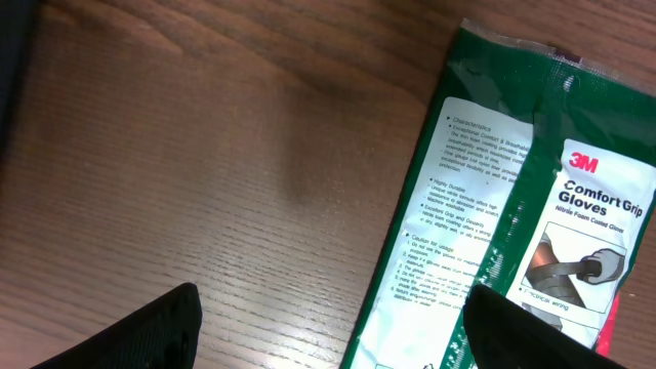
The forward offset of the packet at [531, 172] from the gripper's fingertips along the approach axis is 92 mm.
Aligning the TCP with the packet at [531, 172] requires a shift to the right.
